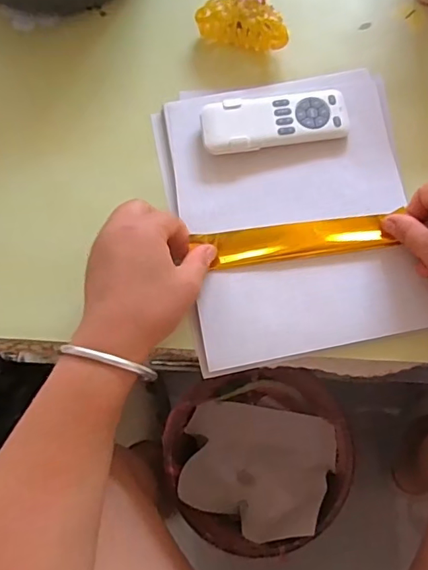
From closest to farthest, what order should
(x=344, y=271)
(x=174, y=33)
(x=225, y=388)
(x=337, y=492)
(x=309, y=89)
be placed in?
(x=344, y=271), (x=309, y=89), (x=174, y=33), (x=337, y=492), (x=225, y=388)

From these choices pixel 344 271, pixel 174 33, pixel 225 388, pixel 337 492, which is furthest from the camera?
pixel 225 388

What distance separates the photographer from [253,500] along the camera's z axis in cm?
62.1

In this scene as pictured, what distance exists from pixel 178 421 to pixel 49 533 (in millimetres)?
313

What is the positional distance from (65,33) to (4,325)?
11.25 inches

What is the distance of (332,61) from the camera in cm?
45.0

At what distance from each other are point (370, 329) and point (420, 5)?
0.33m

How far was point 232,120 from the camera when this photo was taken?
1.382 feet

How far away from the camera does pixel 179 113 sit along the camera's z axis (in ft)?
1.47

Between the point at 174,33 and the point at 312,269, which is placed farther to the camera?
the point at 174,33

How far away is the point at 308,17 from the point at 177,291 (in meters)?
0.31

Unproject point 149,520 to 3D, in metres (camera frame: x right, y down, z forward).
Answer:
(-0.054, 0.208, 0.434)

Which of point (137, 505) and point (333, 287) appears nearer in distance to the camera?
point (333, 287)

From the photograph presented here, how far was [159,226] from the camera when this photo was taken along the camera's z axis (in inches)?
14.05

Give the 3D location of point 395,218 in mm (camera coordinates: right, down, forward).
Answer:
(144, -52, 368)

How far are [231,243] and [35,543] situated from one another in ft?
0.81

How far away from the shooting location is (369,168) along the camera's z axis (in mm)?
408

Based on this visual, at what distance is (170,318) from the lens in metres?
0.35

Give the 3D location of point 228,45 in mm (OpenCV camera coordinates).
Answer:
(17, -223, 464)

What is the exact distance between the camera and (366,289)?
1.215 ft

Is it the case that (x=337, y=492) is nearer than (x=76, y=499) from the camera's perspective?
No

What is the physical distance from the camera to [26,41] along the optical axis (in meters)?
0.50

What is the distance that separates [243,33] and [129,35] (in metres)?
0.12
